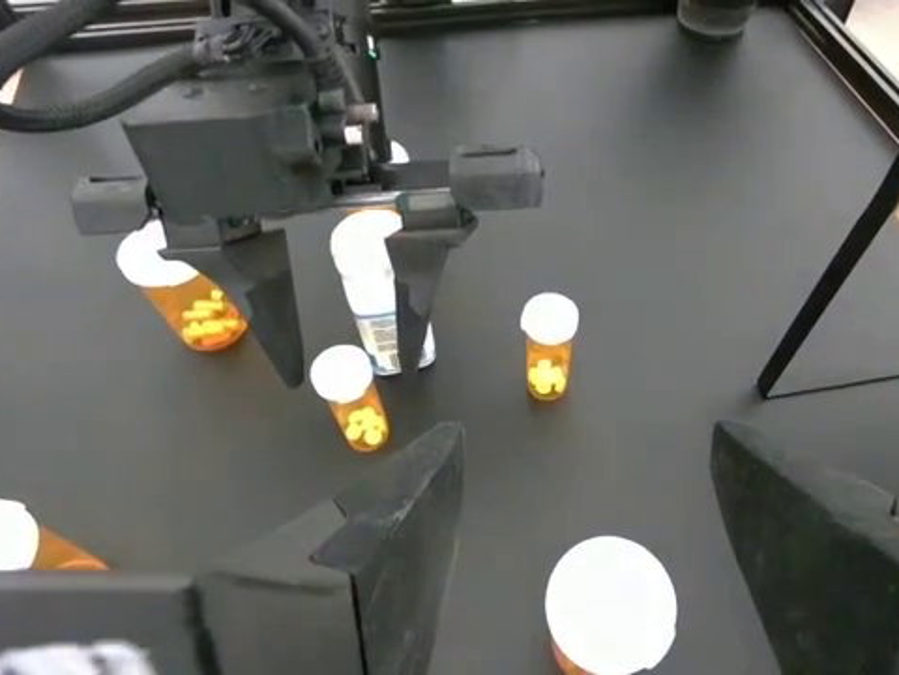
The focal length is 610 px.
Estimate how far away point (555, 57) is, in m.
0.54
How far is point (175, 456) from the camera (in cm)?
30.9
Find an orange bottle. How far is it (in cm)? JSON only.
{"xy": [609, 604], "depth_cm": 20.6}
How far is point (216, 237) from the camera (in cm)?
22.8
